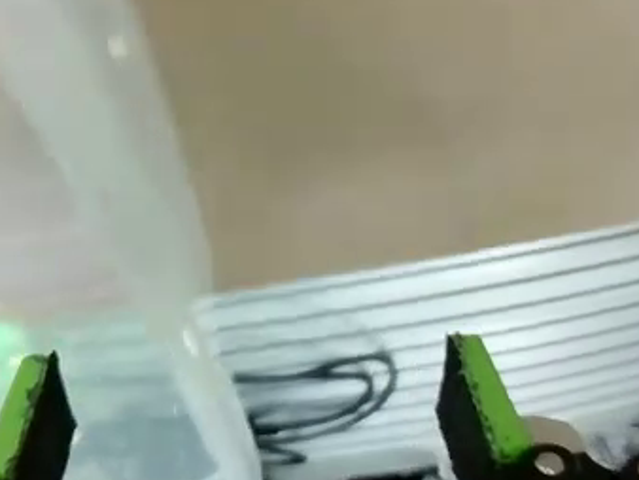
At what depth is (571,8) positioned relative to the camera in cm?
18.7

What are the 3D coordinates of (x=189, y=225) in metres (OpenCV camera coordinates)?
(-0.046, -0.005, 0.240)

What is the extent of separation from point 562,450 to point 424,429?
56.5 centimetres

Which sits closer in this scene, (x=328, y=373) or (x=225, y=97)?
(x=225, y=97)

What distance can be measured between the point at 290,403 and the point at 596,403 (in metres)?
0.307

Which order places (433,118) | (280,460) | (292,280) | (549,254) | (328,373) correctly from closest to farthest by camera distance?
(433,118) → (292,280) → (549,254) → (328,373) → (280,460)

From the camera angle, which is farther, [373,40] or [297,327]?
[297,327]

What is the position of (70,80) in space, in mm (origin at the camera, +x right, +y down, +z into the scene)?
(-75, -48, 194)

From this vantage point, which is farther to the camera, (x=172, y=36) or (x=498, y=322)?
(x=498, y=322)

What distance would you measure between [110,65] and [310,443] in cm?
52.2

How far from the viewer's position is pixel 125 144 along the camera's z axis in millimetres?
213

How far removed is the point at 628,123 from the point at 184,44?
0.492 ft

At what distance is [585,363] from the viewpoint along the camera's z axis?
1.920 feet

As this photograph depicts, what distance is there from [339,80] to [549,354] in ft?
1.456

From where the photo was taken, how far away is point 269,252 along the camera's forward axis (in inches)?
9.97

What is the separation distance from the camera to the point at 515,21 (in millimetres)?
190

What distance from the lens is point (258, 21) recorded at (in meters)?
0.186

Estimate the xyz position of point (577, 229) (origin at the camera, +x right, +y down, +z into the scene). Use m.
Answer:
(0.101, -0.003, 0.256)

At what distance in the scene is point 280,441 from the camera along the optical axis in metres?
0.639

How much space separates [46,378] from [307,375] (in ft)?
1.452

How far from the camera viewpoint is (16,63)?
0.616 ft

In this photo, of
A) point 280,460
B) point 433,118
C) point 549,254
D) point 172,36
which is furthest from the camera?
point 280,460

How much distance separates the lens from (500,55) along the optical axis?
0.650 ft
